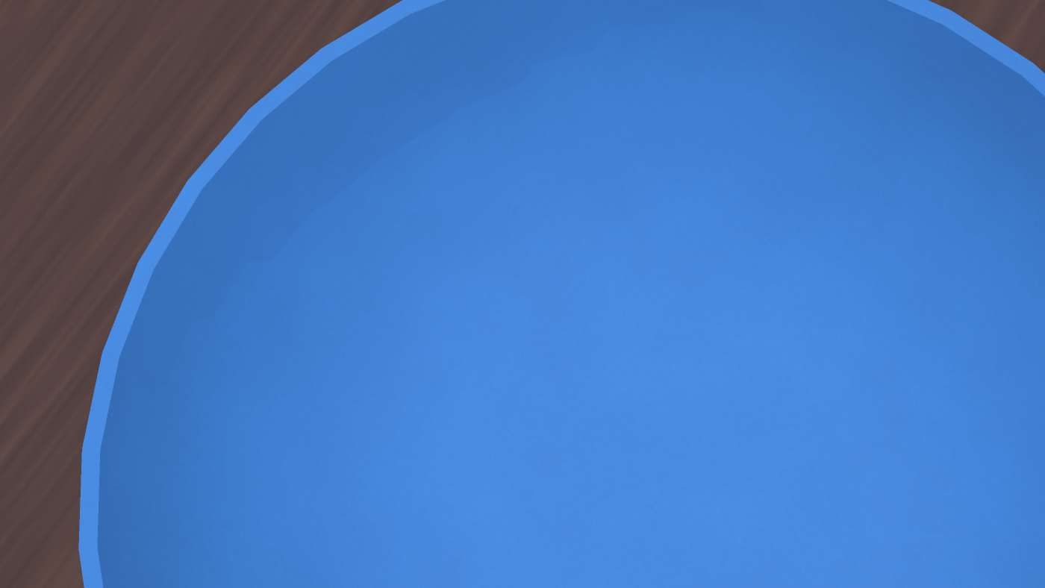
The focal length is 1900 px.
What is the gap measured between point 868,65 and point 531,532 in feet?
0.341

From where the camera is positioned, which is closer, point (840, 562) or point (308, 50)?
point (840, 562)

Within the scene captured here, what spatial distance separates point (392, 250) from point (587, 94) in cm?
4.6

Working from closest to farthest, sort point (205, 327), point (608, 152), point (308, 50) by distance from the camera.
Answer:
point (205, 327), point (608, 152), point (308, 50)

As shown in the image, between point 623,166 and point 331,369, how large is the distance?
0.218 feet

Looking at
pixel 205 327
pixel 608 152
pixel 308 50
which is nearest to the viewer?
pixel 205 327

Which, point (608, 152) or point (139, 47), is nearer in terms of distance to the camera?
point (608, 152)

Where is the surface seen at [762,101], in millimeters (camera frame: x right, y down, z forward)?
(44, -35, 347)

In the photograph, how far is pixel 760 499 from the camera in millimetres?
350

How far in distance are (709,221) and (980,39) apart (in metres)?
0.065

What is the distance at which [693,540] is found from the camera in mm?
348

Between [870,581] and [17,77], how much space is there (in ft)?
0.647

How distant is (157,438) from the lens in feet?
1.056

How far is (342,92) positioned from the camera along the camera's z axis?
33.1 centimetres

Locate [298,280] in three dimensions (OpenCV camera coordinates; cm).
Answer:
(-4.0, -0.2, 34.3)

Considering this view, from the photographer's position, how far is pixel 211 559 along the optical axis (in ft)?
1.075

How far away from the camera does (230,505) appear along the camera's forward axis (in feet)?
1.094

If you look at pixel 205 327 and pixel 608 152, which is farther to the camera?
pixel 608 152

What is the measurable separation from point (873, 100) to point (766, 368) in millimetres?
54

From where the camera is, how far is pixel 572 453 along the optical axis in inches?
13.95

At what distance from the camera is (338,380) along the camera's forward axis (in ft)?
1.149

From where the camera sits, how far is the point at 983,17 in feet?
1.247

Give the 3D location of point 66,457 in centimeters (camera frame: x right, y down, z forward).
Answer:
(-8.7, 3.1, 36.5)
